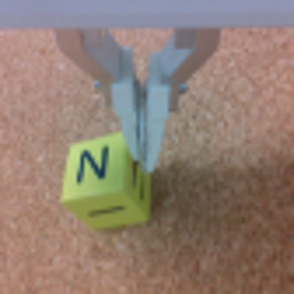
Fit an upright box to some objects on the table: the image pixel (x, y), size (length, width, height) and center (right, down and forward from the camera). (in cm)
1. yellow letter cube: [103, 187], [3.6, 3.5, 3.7], [-2.0, 1.9, 19.4] cm

